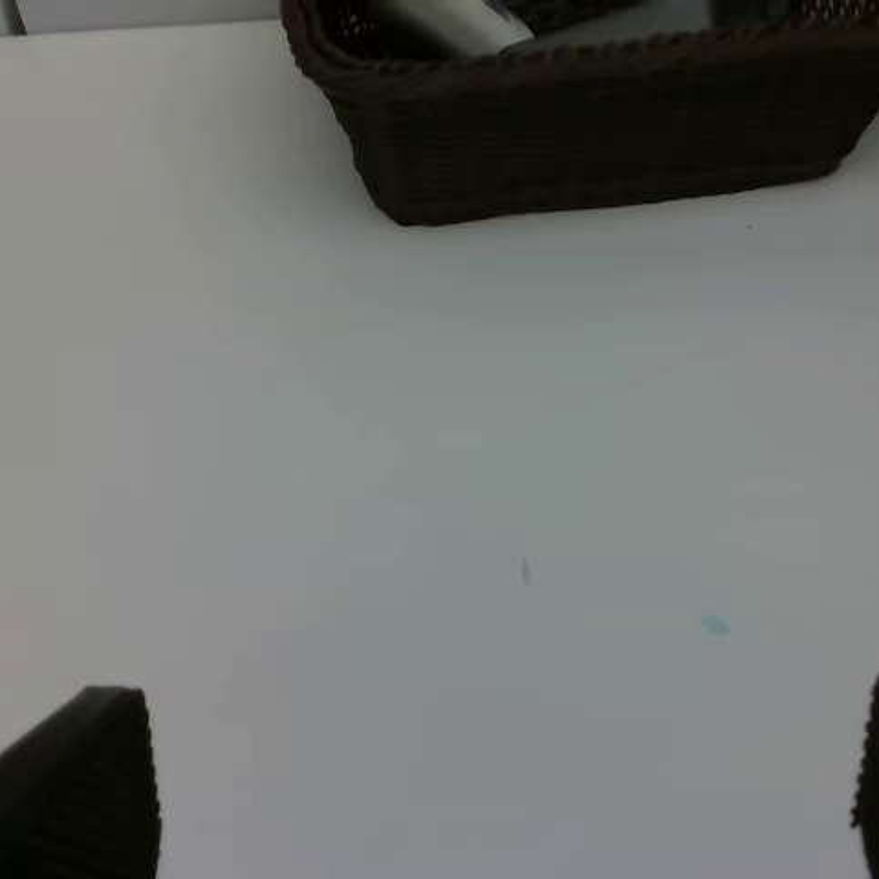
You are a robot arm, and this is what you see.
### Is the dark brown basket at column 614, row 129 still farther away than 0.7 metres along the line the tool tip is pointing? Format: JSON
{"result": false}

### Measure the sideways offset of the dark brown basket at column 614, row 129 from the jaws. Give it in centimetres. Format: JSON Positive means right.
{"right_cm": 6.1}

